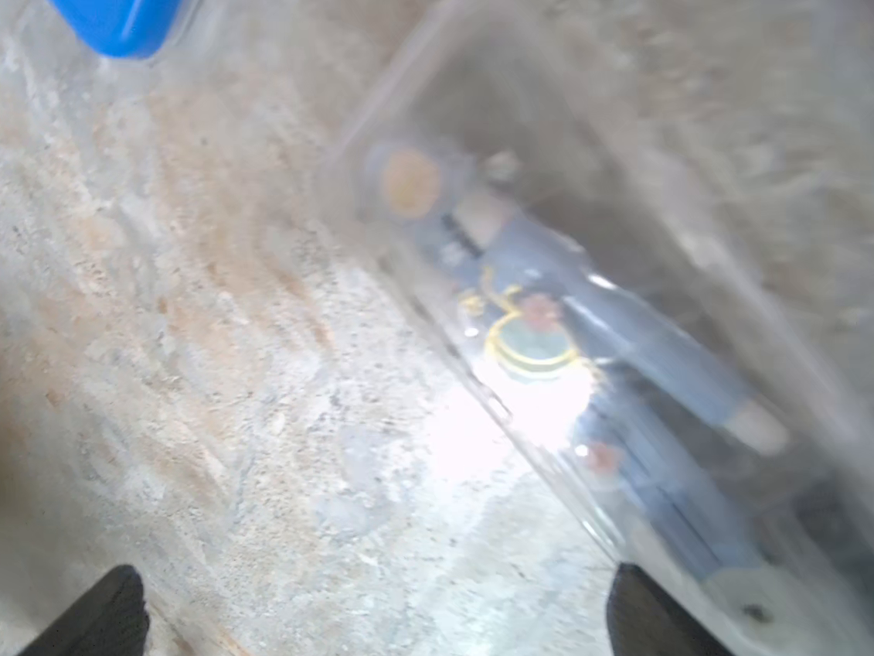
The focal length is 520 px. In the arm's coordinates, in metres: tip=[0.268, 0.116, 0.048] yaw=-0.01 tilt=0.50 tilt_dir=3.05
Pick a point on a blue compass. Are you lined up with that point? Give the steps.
Blue compass: at (573, 345)
Spot straight below the gripper: (446, 454)
Error right in the picture ~ 0.024 m
Error up in the picture ~ 0.035 m
Picture right, in the arm's axes = (cos(yaw), sin(yaw)) = (cos(-0.01), sin(-0.01)) = (1.000, -0.010)
Picture up, in the arm's axes = (-sin(yaw), cos(yaw)) = (0.010, 1.000)
Move = error right * picture right + error up * picture up = 0.024 * (1.000, -0.010) + 0.035 * (0.010, 1.000) = (0.024, 0.035) m
New position = tip + move = (0.268, 0.116) + (0.024, 0.035) = (0.292, 0.151) m
Distance to move = sqrt(0.024**2 + 0.035**2) = 0.042 m
Lined up (within 0.02 m)? 0.042 >= 0.02, so no
